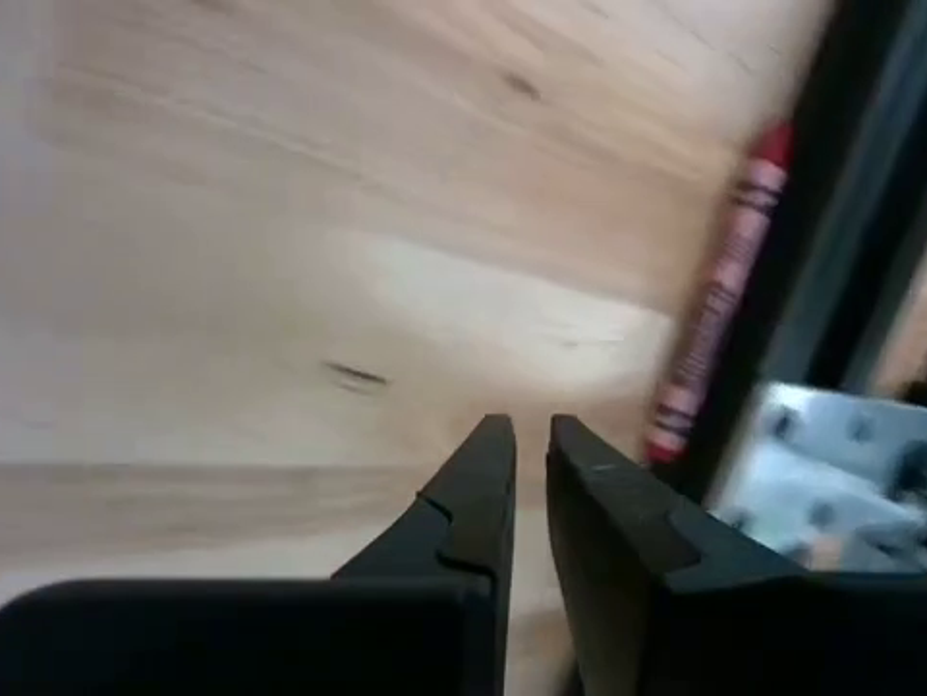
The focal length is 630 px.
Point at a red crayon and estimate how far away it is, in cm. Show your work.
Pixel: (758, 192)
Edge pixels: (655, 463), (782, 124)
Size in the image = sqrt((782 - 655)^2 + (463 - 124)^2) = 362 px
Actual size: about 9.3 cm
Distance = focal length * actual size / size in the image = 630 * 9.3 / 362 = 16.2 cm
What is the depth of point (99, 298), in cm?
8.7
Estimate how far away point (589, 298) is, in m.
0.142
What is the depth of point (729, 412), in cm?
16.4
